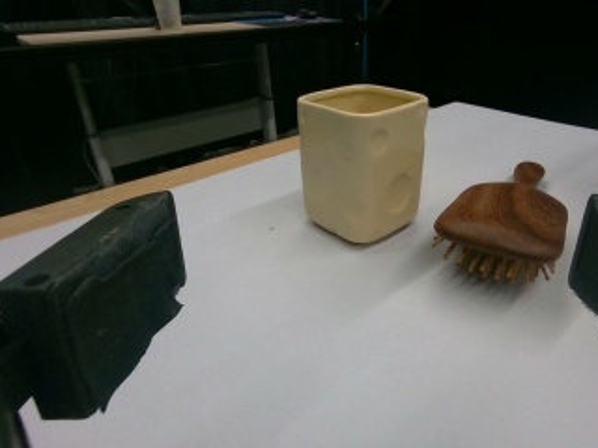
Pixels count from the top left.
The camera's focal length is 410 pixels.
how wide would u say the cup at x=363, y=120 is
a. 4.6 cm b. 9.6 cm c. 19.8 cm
b. 9.6 cm
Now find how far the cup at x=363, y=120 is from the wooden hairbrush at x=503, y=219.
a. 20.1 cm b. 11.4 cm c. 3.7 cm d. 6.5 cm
b. 11.4 cm
